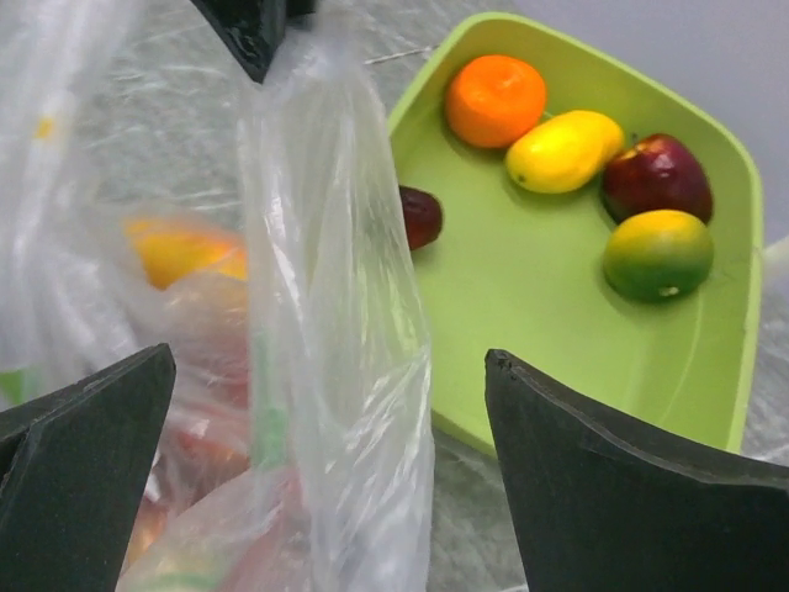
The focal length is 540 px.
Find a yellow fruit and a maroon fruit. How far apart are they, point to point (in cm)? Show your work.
Yellow fruit: at (562, 153), depth ≈ 43.1 cm
Maroon fruit: at (656, 179), depth ≈ 42.7 cm
Difference across the image ≈ 7.7 cm
Depth difference = 43.1 - 42.7 = 0.4 cm
Distance = √(difference across the image² + depth difference²) = √(7.7² + 0.4²) = 7.7 cm
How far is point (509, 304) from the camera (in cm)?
41.4
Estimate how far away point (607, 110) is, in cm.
47.3
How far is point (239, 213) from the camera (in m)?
0.400
